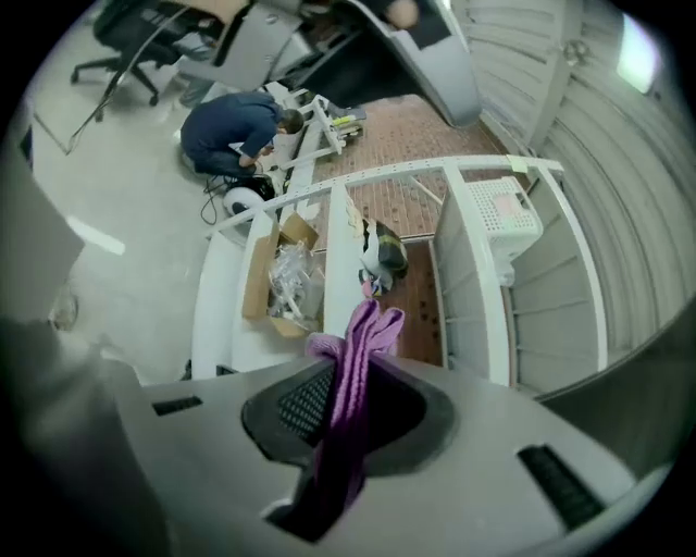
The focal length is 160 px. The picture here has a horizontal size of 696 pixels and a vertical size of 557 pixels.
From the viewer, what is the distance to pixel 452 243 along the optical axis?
0.637 meters

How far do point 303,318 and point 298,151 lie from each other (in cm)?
239.2

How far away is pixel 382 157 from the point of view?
1.469m

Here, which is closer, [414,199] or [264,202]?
[264,202]

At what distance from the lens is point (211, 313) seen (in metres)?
0.729

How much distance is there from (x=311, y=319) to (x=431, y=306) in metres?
0.727

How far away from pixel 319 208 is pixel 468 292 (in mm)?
1412

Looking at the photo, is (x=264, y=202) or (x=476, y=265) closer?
(x=476, y=265)

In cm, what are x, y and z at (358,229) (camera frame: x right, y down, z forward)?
(2.2, -19.0, 69.1)

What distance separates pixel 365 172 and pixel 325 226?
34.49 inches

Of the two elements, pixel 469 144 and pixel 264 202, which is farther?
pixel 469 144

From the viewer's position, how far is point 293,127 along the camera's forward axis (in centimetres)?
78.3

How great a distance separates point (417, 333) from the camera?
936mm

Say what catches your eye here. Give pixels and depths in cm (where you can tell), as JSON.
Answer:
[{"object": "purple cloth", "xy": [364, 336]}, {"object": "cardboard box", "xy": [273, 271], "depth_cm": 54.1}]

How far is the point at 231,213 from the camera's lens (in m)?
1.014

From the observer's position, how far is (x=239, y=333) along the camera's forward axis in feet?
1.832

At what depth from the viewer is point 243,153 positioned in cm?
76.0

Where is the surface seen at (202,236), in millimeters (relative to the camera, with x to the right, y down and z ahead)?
(-995, -242, 849)
